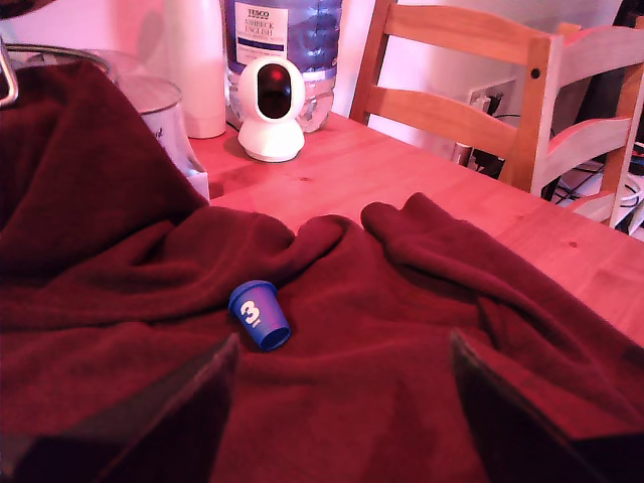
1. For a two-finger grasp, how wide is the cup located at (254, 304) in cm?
2.7 cm
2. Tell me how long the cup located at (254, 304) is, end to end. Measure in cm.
5.1 cm
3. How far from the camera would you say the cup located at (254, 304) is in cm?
31.1 cm
